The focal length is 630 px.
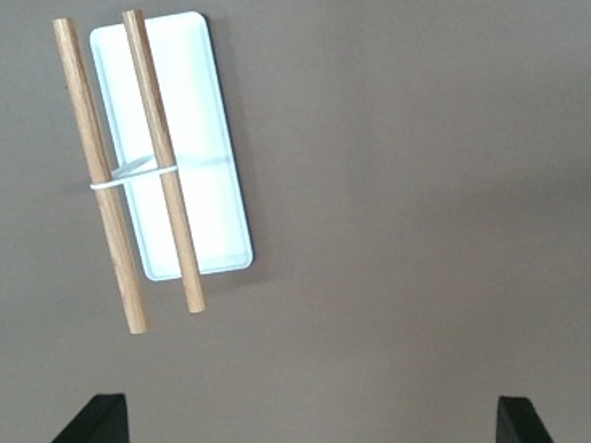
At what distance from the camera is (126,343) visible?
0.653 m

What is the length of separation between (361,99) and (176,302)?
27.1cm

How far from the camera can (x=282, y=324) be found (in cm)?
62.9

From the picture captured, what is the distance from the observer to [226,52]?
568 mm

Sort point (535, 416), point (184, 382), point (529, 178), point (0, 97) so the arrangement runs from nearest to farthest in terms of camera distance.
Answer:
point (535, 416) < point (529, 178) < point (0, 97) < point (184, 382)

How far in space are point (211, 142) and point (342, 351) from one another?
9.55 inches

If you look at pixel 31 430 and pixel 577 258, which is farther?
pixel 31 430

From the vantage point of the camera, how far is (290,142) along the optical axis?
0.582 metres

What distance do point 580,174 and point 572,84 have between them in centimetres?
8.4

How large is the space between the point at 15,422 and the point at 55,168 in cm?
28.0

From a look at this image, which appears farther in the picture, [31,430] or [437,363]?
[31,430]

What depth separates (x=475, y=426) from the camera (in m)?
0.634

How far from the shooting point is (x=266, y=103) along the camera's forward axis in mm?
575

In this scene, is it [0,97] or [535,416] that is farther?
[0,97]

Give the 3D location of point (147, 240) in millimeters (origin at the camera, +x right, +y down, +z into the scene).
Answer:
(-141, 18, 616)

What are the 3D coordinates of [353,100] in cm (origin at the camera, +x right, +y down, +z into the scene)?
(5.3, -11.1, 56.5)

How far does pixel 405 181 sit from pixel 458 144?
0.196 ft

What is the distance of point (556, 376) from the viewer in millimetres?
611

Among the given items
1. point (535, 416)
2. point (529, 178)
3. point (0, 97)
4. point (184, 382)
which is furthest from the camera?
point (184, 382)

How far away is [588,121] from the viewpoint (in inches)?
21.49

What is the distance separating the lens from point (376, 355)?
62.6 cm

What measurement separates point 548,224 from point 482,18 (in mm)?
202

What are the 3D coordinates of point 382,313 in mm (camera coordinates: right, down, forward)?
(86, 90, 614)
